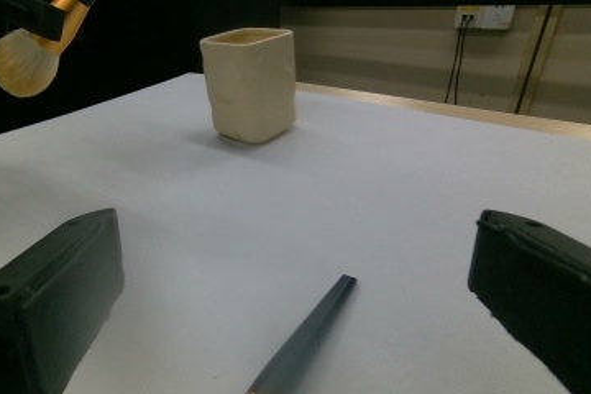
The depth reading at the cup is 355 millimetres.
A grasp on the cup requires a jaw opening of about 95 millimetres.
